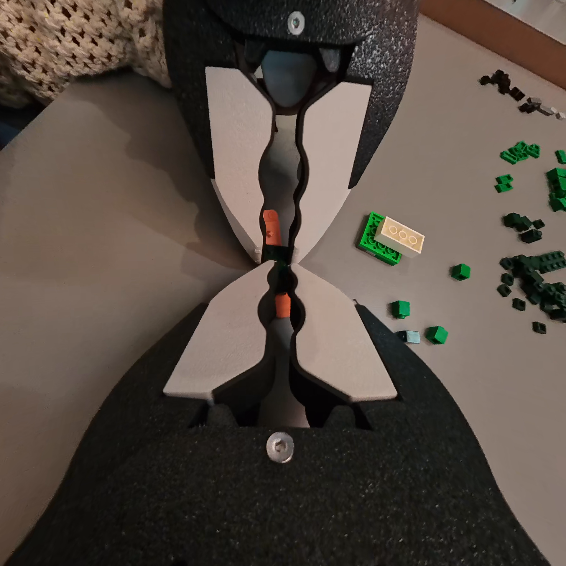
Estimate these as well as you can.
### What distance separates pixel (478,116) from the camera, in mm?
The camera is 255 mm from pixel (478,116).

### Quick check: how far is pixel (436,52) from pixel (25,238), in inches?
About 16.8 in.

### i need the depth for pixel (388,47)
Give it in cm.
The depth is 9.0 cm.

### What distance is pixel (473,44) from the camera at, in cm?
29.5 cm or so.

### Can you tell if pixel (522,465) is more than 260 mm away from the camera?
No

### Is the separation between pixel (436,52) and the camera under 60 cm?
Yes

